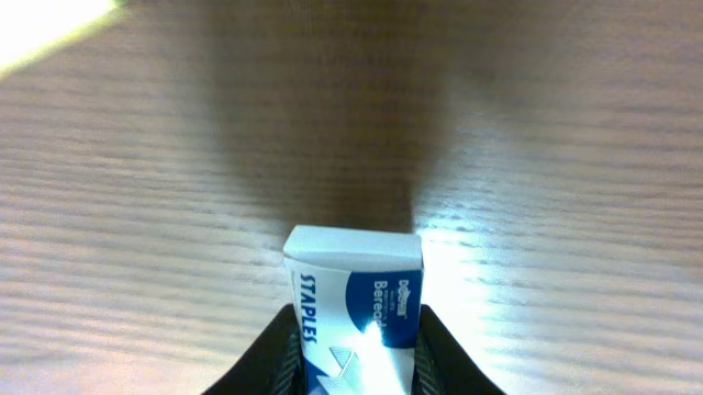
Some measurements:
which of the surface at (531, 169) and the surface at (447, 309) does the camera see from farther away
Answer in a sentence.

Of the surface at (531, 169) and the surface at (447, 309), the more remote from the camera is the surface at (447, 309).

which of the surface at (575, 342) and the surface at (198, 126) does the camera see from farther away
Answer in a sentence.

Of the surface at (575, 342) and the surface at (198, 126), the more remote from the camera is the surface at (575, 342).

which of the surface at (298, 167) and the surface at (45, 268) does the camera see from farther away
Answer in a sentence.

Of the surface at (298, 167) and the surface at (45, 268), the more remote from the camera is the surface at (45, 268).

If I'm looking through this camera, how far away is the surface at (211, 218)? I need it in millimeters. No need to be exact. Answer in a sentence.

The z-distance from the camera to the surface at (211, 218) is 103 mm.

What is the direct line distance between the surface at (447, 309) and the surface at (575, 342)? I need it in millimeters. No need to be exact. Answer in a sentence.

The segment joining the surface at (447, 309) and the surface at (575, 342) has a length of 45 mm.

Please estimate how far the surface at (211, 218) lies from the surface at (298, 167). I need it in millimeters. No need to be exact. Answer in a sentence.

Between the surface at (211, 218) and the surface at (298, 167), the distance is 31 mm.

